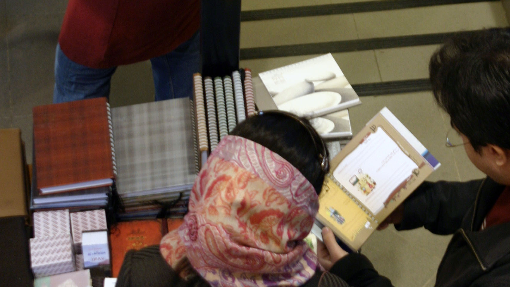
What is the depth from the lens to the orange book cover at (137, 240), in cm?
245.3
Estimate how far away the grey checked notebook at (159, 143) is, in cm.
252.1
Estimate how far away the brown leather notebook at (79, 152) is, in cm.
240.2
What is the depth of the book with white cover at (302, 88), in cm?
273.0
